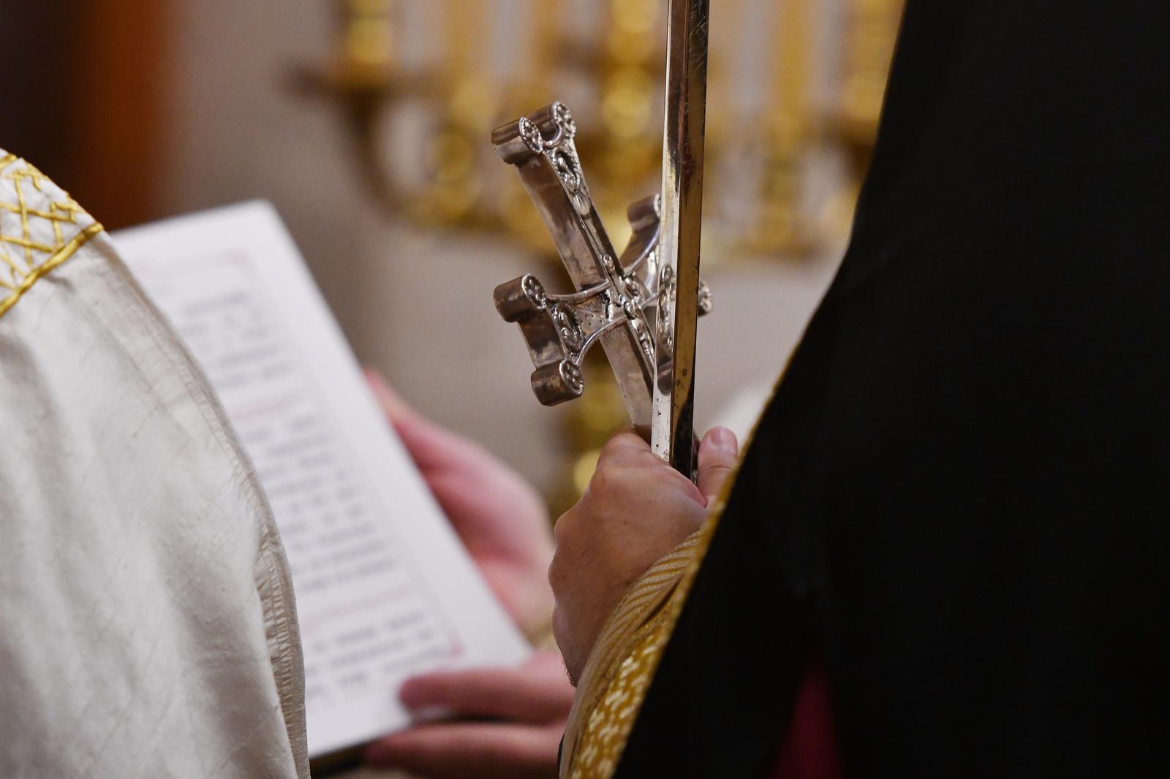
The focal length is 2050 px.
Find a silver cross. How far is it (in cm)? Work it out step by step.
Position in the image: (592, 274)
Edges: (538, 112), (648, 438)
Span in the image = sqrt((648 - 538)**2 + (438 - 112)**2) = 344 px
Real span ~ 12.5 cm
Depth = focal length * real span / span in the image = 2050 * 12.5 / 344 = 74.5 cm
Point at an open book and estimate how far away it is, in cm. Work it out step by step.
Position in the image: (325, 474)
Edges: (204, 216), (405, 722)
Span in the image = sqrt((405 - 204)**2 + (722 - 216)**2) = 544 px
Real span ~ 29.6 cm
Depth = focal length * real span / span in the image = 2050 * 29.6 / 544 = 111.5 cm
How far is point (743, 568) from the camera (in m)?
0.626
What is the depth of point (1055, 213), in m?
0.603
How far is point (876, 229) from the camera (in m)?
0.620
